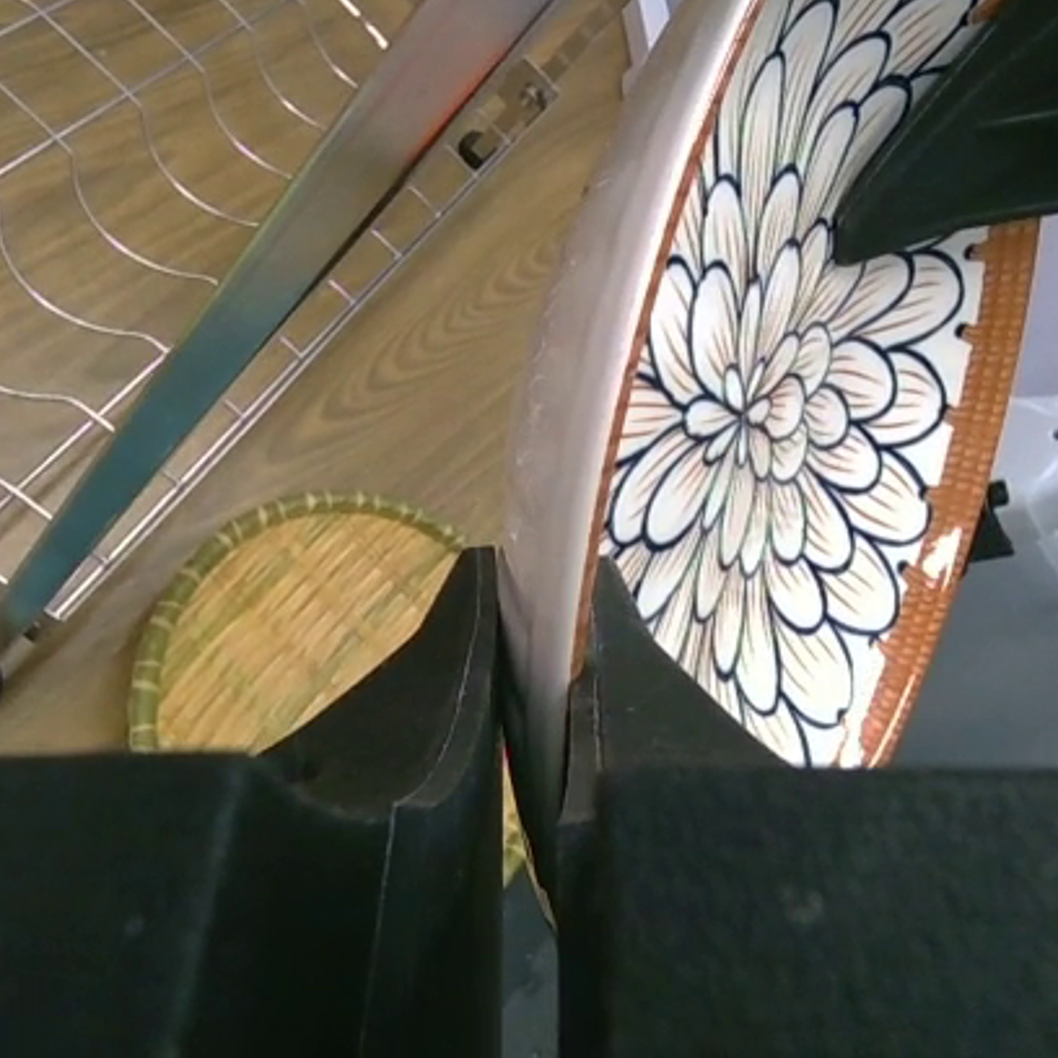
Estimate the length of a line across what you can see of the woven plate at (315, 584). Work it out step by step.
Real size ≈ 14.4 cm
Edges: (131, 736), (409, 506)
Size in the image = √((409 - 131)² + (736 - 506)²) = 361 px
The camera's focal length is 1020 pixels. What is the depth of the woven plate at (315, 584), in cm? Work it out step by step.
Depth = focal length · real size / size in the image = 1020 · 14.4 / 361 = 40.7 cm
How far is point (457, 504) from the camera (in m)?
0.484
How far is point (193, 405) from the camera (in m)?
0.153
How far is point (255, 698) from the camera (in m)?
0.379
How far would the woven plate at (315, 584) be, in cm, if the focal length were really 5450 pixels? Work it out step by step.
Depth = focal length · real size / size in the image = 5450 · 14.4 / 361 = 217.4 cm
